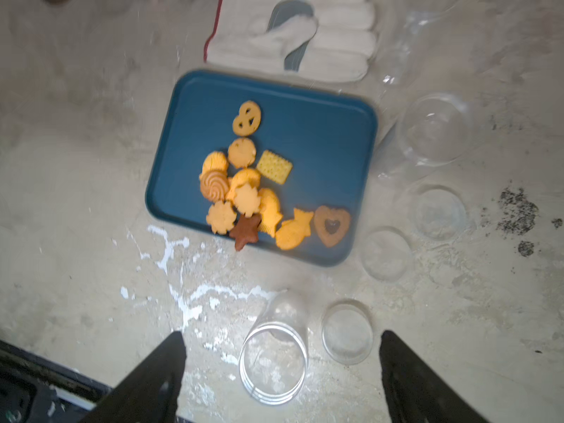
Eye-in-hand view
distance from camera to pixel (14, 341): 372 mm.
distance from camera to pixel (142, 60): 391 mm.
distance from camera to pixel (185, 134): 365 mm.
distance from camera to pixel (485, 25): 335 mm.
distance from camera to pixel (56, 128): 398 mm.
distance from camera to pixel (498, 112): 321 mm.
